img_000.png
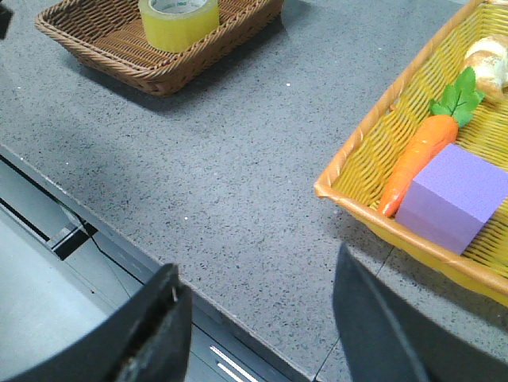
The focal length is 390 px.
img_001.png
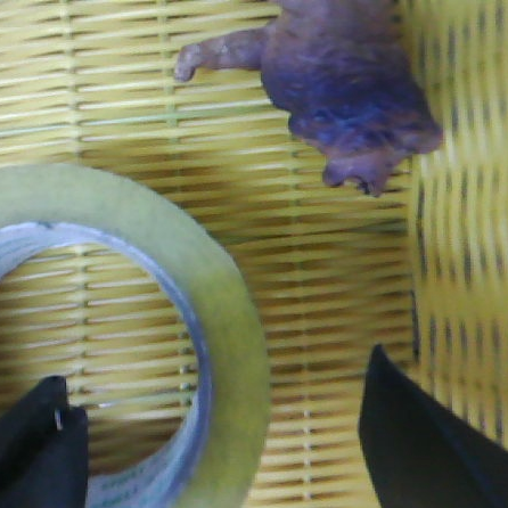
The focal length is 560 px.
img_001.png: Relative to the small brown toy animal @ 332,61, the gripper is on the left.
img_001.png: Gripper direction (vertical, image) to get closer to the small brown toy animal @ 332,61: up.
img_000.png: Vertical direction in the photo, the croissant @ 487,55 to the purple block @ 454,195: down.
